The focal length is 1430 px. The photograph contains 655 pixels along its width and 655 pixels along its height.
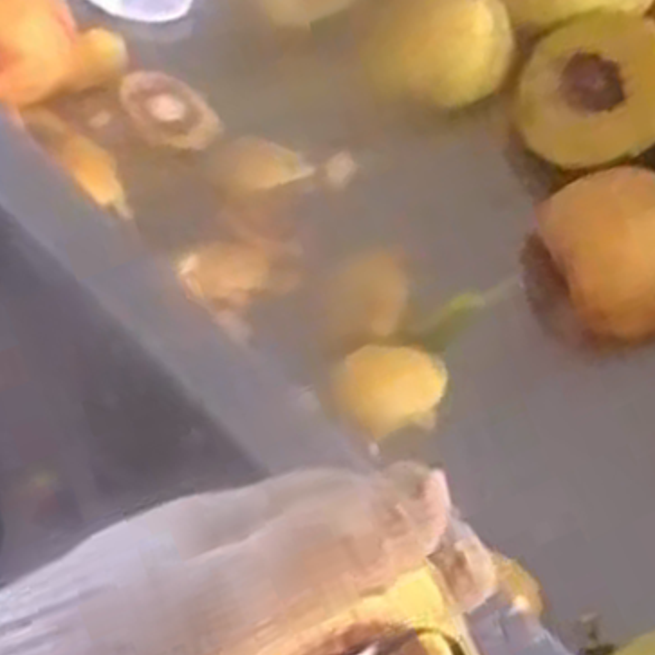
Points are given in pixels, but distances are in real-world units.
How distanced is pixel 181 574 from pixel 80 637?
0.083ft

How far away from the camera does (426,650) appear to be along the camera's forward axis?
1.052ft

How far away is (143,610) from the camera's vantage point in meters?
0.288

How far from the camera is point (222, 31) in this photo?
1.906ft

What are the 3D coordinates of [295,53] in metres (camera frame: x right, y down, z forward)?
(-0.013, -0.107, 0.575)

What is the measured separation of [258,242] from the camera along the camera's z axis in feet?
1.704

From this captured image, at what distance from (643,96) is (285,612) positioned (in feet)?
1.023

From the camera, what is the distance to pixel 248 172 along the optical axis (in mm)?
534

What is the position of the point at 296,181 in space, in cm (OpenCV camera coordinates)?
(-1.1, -5.3, 53.5)

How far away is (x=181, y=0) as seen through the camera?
1.925ft

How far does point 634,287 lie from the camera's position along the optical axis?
19.90 inches

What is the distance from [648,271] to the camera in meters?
0.504

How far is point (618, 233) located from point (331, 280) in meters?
0.100

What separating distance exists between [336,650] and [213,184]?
0.248 metres

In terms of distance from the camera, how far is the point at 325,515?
300mm

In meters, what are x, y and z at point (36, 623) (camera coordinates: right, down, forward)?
(-0.059, 0.060, 0.286)

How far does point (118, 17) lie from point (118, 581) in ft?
1.110
